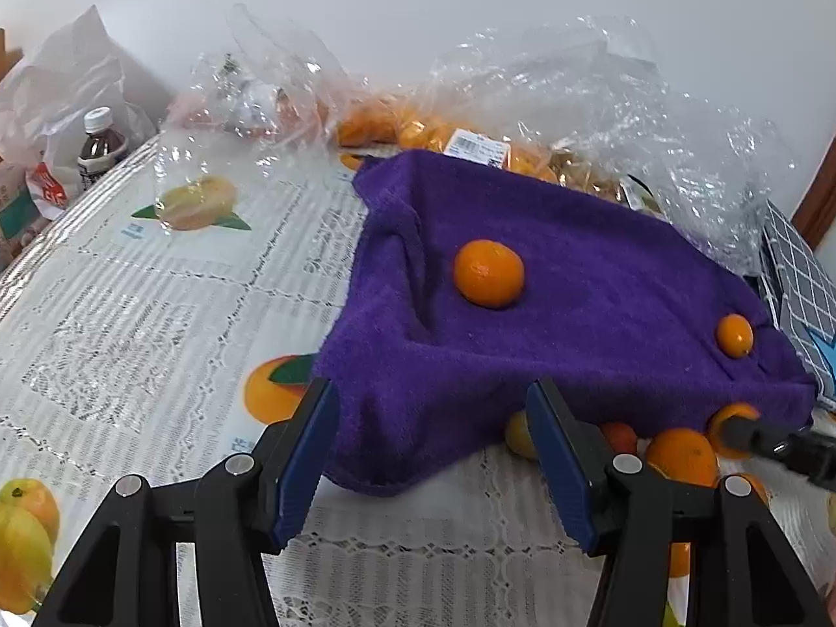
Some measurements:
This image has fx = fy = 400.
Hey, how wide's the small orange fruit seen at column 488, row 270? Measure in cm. Approximately 4.1 cm
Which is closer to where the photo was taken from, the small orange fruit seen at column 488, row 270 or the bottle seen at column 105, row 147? The small orange fruit
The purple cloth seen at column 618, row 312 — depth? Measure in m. Approximately 0.259 m
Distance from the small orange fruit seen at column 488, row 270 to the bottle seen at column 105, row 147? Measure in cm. Approximately 37.6 cm
